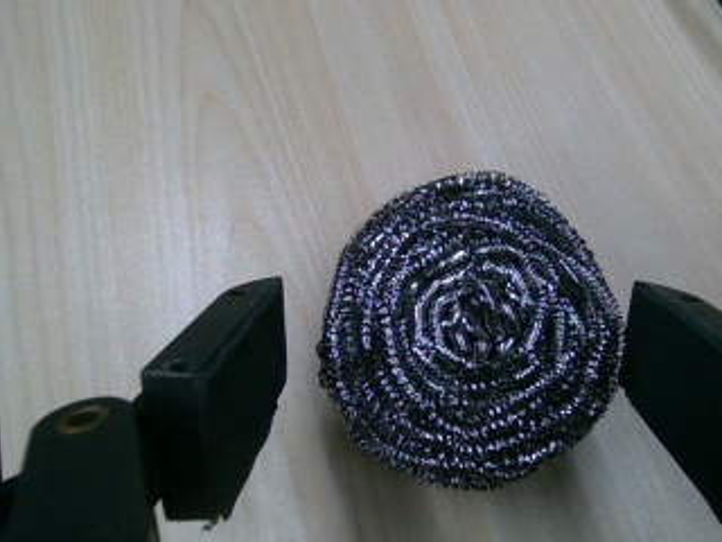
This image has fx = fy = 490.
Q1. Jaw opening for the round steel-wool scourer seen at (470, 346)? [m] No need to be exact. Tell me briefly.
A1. In reality, the round steel-wool scourer seen at (470, 346) is 0.06 meters wide.

